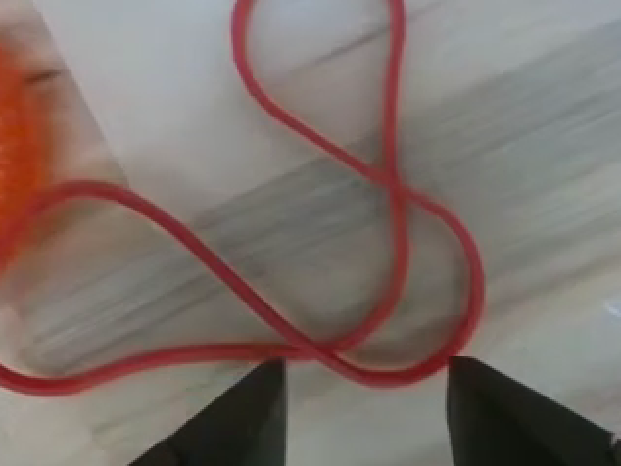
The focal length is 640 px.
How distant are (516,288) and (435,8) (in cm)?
4.8

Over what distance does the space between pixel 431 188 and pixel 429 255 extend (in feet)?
0.038

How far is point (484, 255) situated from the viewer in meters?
0.109

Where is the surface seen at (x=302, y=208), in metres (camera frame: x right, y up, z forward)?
(-0.001, 0.004, 0.107)

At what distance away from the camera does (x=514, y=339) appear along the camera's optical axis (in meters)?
0.112

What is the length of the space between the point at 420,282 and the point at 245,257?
1.20 inches

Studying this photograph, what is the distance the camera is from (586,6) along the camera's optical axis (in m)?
0.100

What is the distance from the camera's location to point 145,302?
110 millimetres

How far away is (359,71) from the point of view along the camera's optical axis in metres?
0.102

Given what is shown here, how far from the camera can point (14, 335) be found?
111mm

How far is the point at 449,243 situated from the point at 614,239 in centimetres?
2.8

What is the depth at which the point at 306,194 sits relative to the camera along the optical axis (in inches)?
4.18

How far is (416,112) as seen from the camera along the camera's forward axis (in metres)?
0.103

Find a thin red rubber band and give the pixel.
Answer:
[392, 185]

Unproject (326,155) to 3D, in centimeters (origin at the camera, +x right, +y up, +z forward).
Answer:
(0.3, 1.2, 10.5)
